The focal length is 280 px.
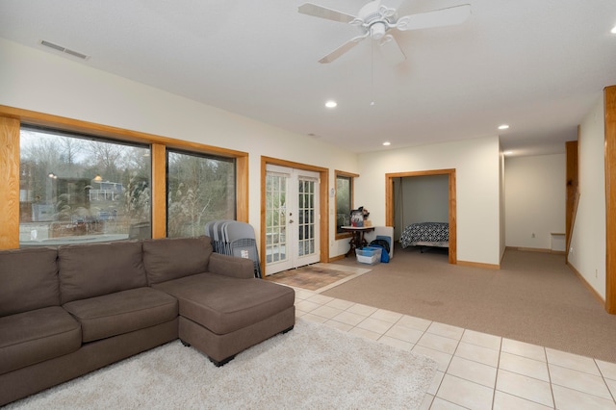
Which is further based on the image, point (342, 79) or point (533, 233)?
point (533, 233)

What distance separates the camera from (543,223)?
753 centimetres

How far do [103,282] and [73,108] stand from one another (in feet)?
5.64

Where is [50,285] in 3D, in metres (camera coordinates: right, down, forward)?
(-2.10, 0.65, 2.31)

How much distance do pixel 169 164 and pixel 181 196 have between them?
45cm

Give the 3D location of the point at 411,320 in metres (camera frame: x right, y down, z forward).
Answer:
(1.15, 1.27, 3.14)

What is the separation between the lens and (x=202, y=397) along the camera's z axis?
1859 mm

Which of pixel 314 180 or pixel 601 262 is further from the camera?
pixel 314 180

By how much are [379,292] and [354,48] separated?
3181 mm

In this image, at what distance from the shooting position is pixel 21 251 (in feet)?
7.48

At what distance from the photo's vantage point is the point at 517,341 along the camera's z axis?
2.66 metres

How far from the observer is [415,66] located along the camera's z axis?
2854mm

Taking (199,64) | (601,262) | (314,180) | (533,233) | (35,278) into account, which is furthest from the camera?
(533,233)

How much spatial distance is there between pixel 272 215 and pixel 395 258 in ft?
10.9

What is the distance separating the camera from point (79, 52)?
2588 millimetres

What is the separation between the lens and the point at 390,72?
116 inches

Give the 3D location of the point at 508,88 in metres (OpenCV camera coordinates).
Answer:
(2.36, -1.37, 3.33)

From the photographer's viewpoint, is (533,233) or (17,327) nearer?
(17,327)

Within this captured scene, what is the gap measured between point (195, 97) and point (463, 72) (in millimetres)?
3156

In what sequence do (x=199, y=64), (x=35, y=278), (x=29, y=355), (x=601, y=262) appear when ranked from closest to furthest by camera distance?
(x=29, y=355)
(x=35, y=278)
(x=199, y=64)
(x=601, y=262)

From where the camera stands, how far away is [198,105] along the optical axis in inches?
151

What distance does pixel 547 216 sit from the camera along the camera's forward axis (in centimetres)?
749

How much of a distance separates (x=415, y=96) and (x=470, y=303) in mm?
2754
